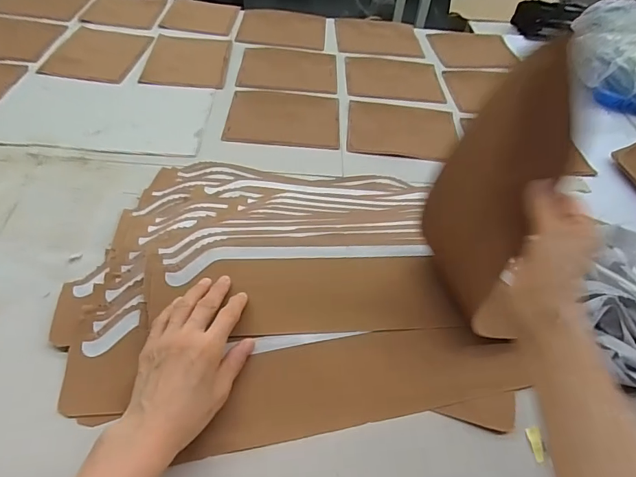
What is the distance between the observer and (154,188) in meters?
0.581

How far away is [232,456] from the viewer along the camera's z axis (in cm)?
38.1

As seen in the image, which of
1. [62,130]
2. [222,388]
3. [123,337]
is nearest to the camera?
[222,388]

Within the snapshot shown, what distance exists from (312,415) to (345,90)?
1.958ft

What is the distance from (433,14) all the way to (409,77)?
1.747 m

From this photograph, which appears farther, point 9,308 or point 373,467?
point 9,308

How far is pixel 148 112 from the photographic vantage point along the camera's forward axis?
0.712 meters

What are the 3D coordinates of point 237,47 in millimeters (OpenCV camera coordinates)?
(-164, -391, 892)

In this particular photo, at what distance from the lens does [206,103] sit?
742 mm

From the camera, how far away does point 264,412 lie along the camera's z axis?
0.405 metres

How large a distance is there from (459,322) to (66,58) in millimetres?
796

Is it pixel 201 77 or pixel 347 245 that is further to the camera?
pixel 201 77

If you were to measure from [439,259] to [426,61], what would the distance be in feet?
2.032

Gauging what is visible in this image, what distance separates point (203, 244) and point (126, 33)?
64.1cm

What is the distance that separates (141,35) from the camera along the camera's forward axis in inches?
34.66

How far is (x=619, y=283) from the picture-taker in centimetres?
50.1

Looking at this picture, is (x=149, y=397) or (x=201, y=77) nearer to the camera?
(x=149, y=397)

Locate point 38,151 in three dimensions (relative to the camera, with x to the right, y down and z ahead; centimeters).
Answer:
(-39.4, -12.3, 61.3)

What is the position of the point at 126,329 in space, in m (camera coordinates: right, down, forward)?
(-0.186, 0.089, 0.423)

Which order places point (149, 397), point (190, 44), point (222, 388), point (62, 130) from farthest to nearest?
point (190, 44) > point (62, 130) > point (222, 388) > point (149, 397)

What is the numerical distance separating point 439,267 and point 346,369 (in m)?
0.144

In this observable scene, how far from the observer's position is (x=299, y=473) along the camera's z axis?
390mm

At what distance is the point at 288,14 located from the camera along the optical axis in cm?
103.9
